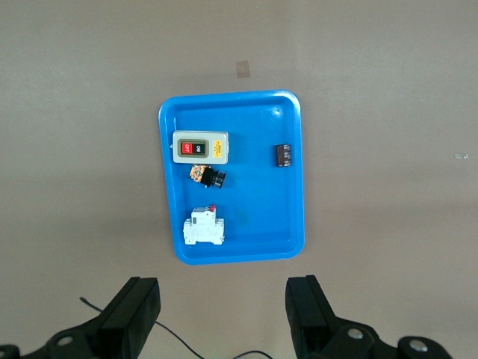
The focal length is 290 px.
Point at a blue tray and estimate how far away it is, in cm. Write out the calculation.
Location: (261, 210)
Endpoints: (228, 93), (239, 261)
Apparent span = √((239 − 228)² + (261 − 93)²) = 168 px
Physical span ≈ 33.2 cm
Depth = focal length × physical span / apparent span = 290 × 33.2 / 168 = 57.3 cm
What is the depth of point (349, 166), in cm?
59.0
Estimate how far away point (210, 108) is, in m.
0.56
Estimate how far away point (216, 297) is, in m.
0.64
